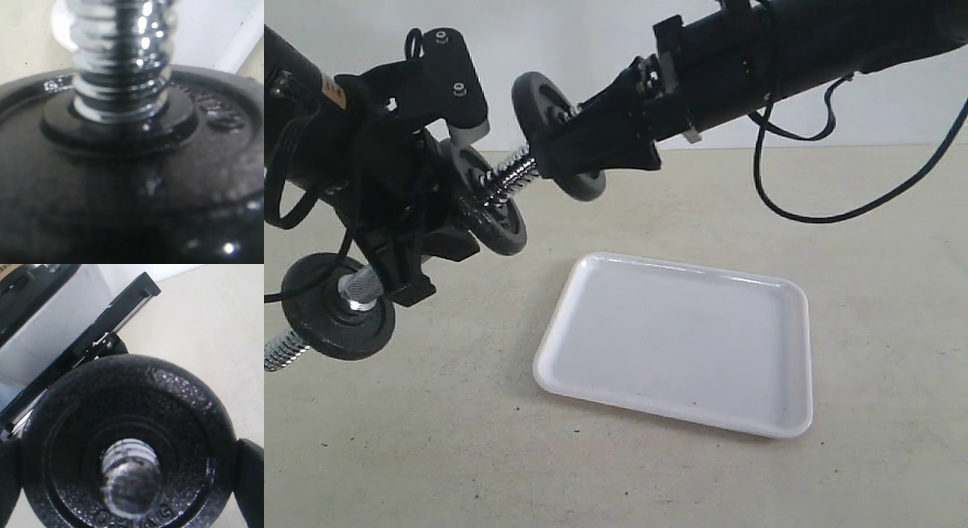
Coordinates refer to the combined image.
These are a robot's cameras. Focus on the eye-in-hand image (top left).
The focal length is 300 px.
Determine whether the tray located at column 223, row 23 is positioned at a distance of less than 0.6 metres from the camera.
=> yes
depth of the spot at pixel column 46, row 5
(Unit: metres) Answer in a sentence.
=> Seen from the camera, the spot at pixel column 46, row 5 lies at a depth of 0.351 metres.
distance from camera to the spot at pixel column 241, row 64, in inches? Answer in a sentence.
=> Along the camera's viewing axis, the spot at pixel column 241, row 64 is 11.6 inches out.
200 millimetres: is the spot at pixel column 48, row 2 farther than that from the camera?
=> yes
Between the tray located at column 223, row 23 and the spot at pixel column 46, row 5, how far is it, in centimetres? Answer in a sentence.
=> distance from the spot at pixel column 46, row 5 to the tray located at column 223, row 23 is roughly 20.6 centimetres
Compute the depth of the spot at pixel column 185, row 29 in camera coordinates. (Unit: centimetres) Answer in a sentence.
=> The spot at pixel column 185, row 29 appears at a camera distance of 30.5 centimetres.
